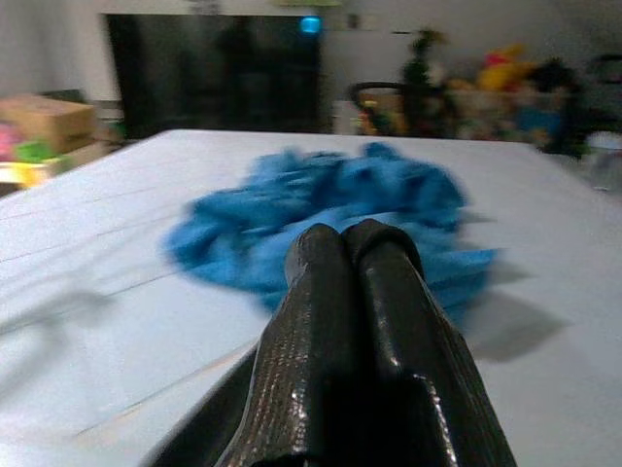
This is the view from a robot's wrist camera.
estimated depth of the spot at (271, 243) = 11.0 in
estimated depth of the spot at (176, 321) = 10.9 in
estimated depth of the spot at (399, 311) = 2.5 in
estimated depth of the spot at (175, 217) = 17.4 in
